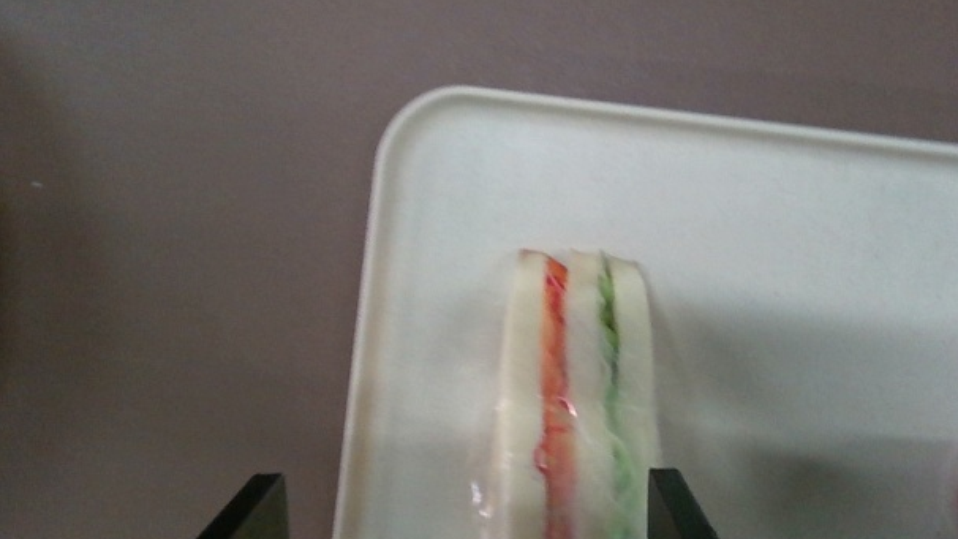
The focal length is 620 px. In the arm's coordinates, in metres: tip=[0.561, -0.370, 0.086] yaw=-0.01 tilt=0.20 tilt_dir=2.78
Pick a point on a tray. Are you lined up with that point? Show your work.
Tray: pixel (825, 266)
Spot straight below the gripper: (488, 411)
Offset right in the image ≈ 0.115 m
Offset up in the image ≈ 0.041 m
Image right, in the arm's axes = (cos(yaw), sin(yaw)) = (cos(-0.01), sin(-0.01)) = (1.000, -0.010)
Image up, in the arm's axes = (-sin(yaw), cos(yaw)) = (0.010, 1.000)
Move = offset right * image right + offset up * image up = 0.115 * (1.000, -0.010) + 0.041 * (0.010, 1.000) = (0.115, 0.040) m
Goal = tip + move = (0.561, -0.370) + (0.115, 0.040) = (0.676, -0.330) m
Length of the move = sqrt(0.115^2 + 0.040^2) = 0.122 m
Lined up (within 0.02 m)? 0.122 >= 0.02, so no
